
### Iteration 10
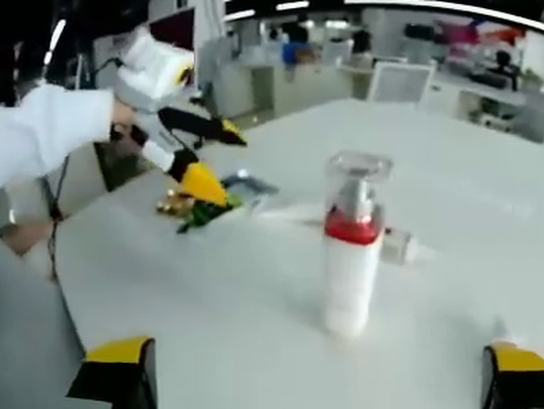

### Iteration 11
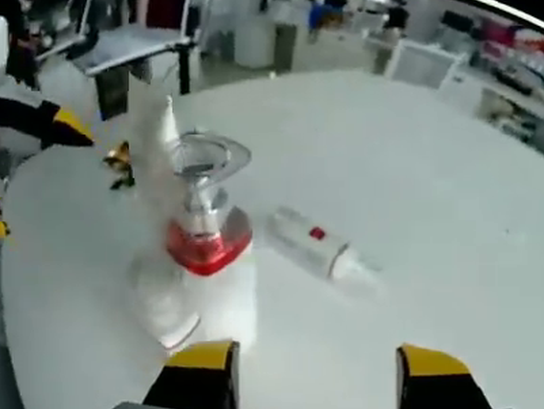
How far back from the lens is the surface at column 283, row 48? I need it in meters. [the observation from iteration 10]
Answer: 2.898
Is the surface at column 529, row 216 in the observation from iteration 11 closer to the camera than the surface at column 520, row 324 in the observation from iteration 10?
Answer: Nope
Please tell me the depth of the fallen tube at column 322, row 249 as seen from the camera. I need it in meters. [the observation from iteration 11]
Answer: 0.262
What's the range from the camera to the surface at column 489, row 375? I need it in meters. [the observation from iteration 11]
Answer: 0.172
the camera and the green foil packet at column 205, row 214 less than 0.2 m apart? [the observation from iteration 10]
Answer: Nope
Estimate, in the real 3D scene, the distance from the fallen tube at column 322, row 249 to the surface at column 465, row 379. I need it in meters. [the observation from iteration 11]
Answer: 0.204
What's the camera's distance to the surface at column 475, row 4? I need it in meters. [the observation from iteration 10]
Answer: 2.713
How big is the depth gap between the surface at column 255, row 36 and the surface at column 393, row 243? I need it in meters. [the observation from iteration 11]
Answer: 2.804
